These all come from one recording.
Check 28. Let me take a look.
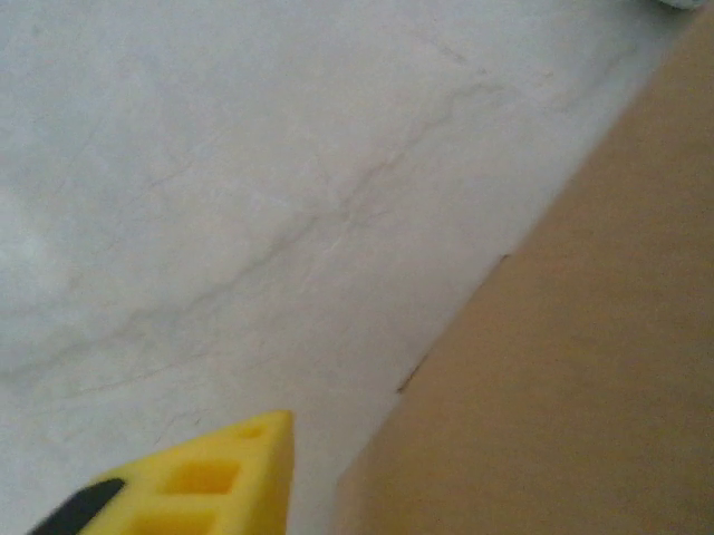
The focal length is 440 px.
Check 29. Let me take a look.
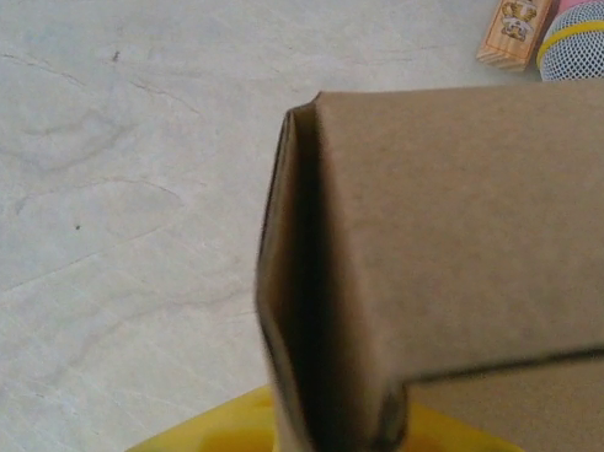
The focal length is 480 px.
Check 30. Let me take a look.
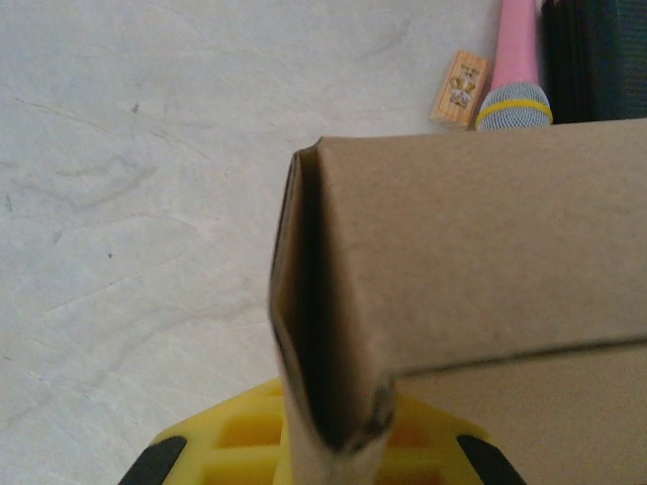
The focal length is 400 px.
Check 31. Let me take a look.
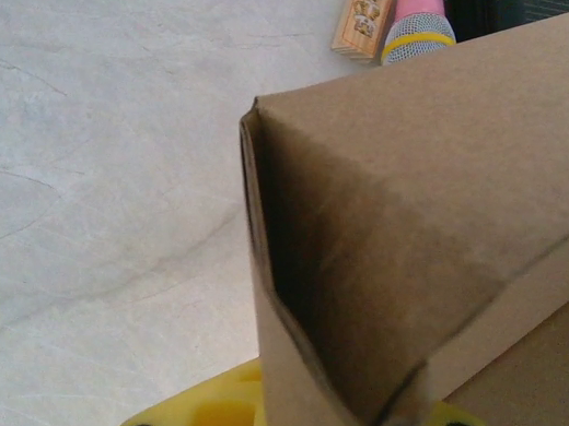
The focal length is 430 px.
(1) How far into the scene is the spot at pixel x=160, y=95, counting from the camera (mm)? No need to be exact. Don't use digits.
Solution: two hundred sixty-eight millimetres
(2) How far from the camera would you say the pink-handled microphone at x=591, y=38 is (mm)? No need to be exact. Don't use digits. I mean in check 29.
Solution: two hundred forty-six millimetres
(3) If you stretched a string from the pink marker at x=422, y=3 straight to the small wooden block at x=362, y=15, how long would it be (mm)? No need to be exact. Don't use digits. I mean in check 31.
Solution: forty-one millimetres
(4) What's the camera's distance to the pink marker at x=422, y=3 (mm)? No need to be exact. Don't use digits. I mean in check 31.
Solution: two hundred ninety-two millimetres
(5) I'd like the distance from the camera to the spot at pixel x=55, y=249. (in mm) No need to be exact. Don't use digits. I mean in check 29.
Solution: two hundred ninety-five millimetres
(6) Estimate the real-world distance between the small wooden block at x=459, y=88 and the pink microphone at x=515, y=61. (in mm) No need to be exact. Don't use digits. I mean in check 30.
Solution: forty-three millimetres
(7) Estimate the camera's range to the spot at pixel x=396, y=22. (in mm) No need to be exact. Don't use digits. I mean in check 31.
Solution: two hundred ninety-eight millimetres
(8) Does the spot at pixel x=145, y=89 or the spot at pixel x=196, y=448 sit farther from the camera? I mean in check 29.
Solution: the spot at pixel x=145, y=89
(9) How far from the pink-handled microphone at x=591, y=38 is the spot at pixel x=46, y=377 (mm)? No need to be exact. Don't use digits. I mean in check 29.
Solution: three hundred fifty-five millimetres
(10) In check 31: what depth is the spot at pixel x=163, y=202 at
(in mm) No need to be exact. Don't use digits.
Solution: two hundred sixty-six millimetres
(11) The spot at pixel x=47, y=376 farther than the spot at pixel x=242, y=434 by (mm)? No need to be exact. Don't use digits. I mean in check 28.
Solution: forty-five millimetres
